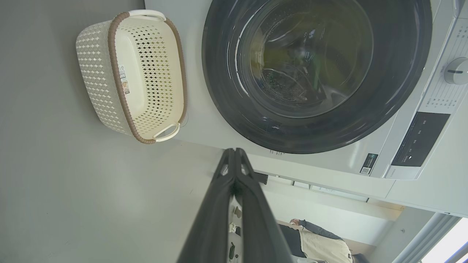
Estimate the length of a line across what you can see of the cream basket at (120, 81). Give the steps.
Real size ≈ 23.9 cm
Endpoints: (86, 89), (183, 67)
Apparent size = √((183 − 86)² + (89 − 67)²) = 99 px
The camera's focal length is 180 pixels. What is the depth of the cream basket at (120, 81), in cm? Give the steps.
Distance from the camera = focal length × real size ÷ apparent size = 180 × 23.9 ÷ 99 = 43.5 cm
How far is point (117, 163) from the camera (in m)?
0.540
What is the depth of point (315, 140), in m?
0.457
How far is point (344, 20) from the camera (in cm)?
37.8
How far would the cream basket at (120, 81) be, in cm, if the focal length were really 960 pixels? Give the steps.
Distance from the camera = focal length × real size ÷ apparent size = 960 × 23.9 ÷ 99 = 231.8 cm
